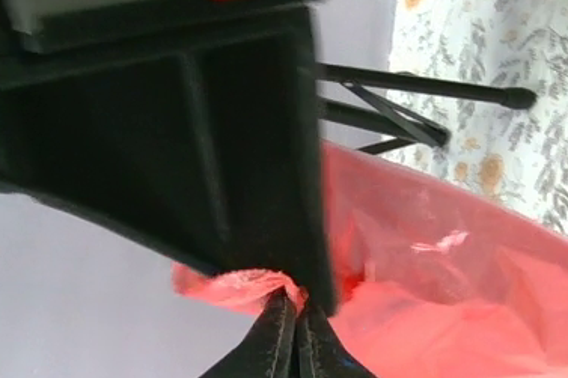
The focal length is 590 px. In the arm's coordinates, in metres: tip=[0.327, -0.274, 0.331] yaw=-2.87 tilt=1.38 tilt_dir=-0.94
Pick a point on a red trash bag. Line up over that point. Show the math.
Red trash bag: at (470, 301)
Going straight down, the gripper lands at: (529, 332)
Error right in the image ≈ -0.001 m
Error up in the image ≈ 0.009 m
Image right, in the arm's axes = (cos(yaw), sin(yaw)) = (cos(-2.87), sin(-2.87)) = (-0.963, -0.268)
Image up, in the arm's axes = (-sin(yaw), cos(yaw)) = (0.268, -0.963)
Move = error right · image right + error up · image up = -0.001 · (-0.963, -0.268) + 0.009 · (0.268, -0.963) = (0.003, -0.008) m
Goal = tip + move = (0.327, -0.274) + (0.003, -0.008) = (0.330, -0.282) m
Length of the move = √(0.003² + (-0.008)²) = 0.009 m
Lined up before moving (within 0.02 m)? 0.009 < 0.02, so yes
